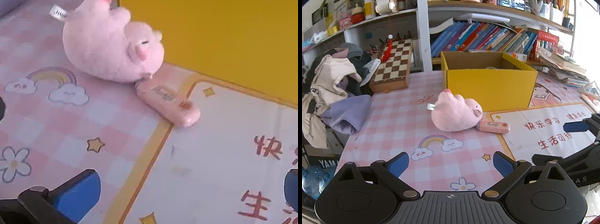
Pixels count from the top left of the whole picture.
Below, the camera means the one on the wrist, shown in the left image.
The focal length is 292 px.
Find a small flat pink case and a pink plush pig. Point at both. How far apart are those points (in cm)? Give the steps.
Small flat pink case: pixel (169, 103), depth ≈ 26.0 cm
Pink plush pig: pixel (111, 42), depth ≈ 26.3 cm
Difference in the image plane ≈ 7.9 cm
Depth difference = 26.3 - 26.0 = 0.3 cm
Total distance = sqrt(difference in the image plane^2 + depth difference^2) = sqrt(7.9^2 + 0.3^2) = 7.9 cm
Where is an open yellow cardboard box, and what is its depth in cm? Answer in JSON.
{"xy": [232, 15], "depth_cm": 26.6}
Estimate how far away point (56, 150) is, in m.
0.23
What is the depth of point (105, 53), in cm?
26.3
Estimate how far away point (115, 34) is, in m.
0.27
